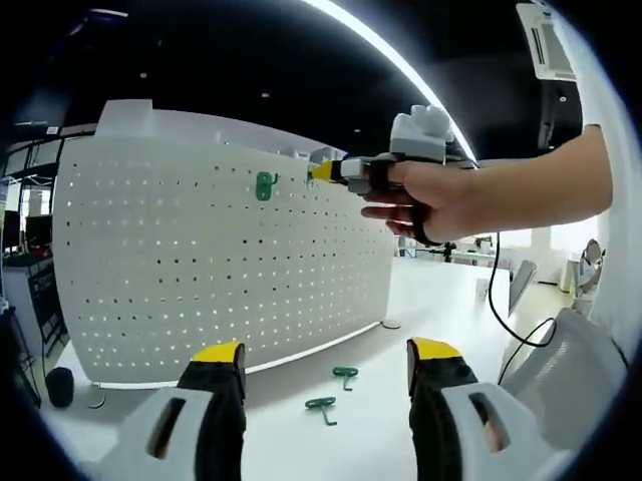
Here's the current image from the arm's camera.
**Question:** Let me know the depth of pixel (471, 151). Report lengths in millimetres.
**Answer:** Around 2872 millimetres

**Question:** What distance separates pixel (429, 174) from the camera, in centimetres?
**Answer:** Around 17.5 centimetres

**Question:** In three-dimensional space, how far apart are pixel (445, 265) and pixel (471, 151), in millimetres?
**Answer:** Around 2739 millimetres

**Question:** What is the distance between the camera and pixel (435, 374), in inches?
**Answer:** Around 2.6 inches

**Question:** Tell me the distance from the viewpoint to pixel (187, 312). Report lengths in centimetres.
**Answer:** Around 24.4 centimetres

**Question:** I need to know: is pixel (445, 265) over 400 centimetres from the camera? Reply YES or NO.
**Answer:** NO

